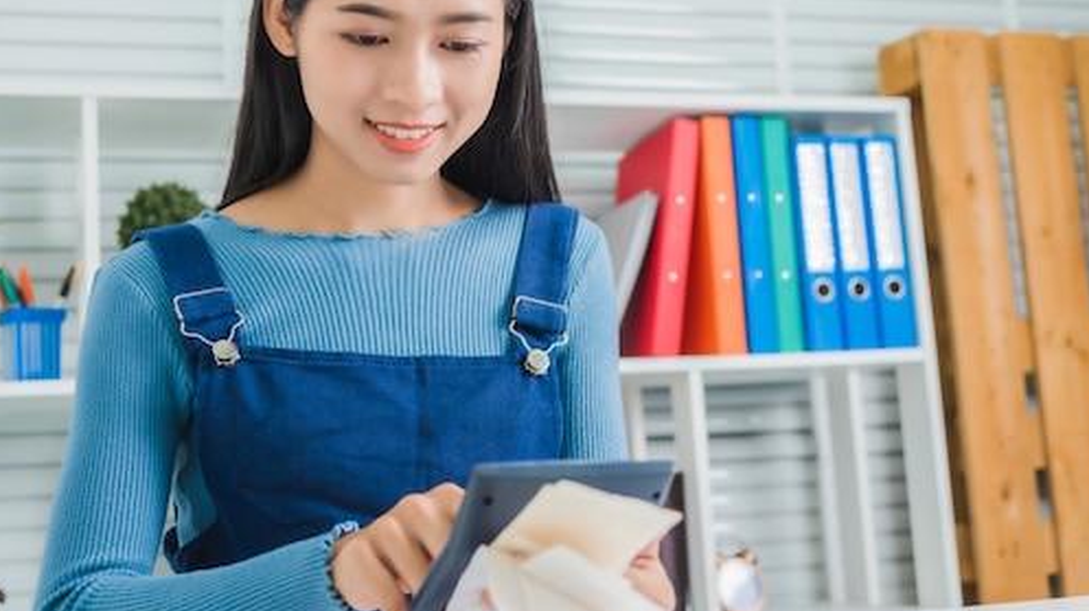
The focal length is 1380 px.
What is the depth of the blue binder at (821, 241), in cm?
233.6
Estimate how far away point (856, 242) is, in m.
2.359
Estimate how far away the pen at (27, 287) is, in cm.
209.3
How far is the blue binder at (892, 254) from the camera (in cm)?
238.3
